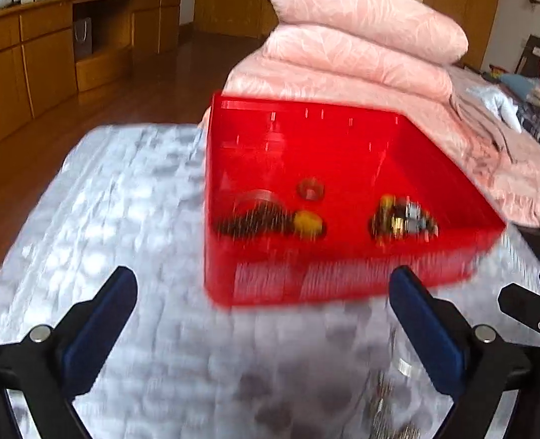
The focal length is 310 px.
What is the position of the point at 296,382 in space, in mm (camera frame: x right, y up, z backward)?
(17, -104, -176)

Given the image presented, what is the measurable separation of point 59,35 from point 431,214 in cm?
178.8

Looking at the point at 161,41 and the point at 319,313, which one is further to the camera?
the point at 161,41

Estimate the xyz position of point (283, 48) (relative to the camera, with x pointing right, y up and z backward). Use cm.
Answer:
(4.2, 52.0, -84.4)

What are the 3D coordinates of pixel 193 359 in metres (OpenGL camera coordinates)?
(-0.047, -0.090, -0.178)

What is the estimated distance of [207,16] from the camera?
3325 mm

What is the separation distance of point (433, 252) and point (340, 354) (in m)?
0.10

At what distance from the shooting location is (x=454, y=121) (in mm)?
783

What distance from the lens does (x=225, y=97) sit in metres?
0.33

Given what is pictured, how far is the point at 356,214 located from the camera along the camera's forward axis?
0.30 metres

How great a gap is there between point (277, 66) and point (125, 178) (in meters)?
0.69

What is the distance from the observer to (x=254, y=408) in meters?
0.16

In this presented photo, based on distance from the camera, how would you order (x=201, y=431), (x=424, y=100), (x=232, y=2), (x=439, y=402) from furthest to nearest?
(x=232, y=2) → (x=424, y=100) → (x=439, y=402) → (x=201, y=431)

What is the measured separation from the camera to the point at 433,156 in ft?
1.03

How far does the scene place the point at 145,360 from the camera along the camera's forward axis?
17.0cm

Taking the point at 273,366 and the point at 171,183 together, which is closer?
the point at 273,366

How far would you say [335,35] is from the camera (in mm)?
792

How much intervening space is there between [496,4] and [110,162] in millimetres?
3923

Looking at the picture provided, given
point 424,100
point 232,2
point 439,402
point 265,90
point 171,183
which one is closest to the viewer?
point 439,402

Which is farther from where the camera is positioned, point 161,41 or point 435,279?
point 161,41

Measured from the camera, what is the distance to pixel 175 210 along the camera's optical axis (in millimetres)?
275

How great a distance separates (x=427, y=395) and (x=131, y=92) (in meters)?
1.95

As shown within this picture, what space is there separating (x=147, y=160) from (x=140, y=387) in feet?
0.81
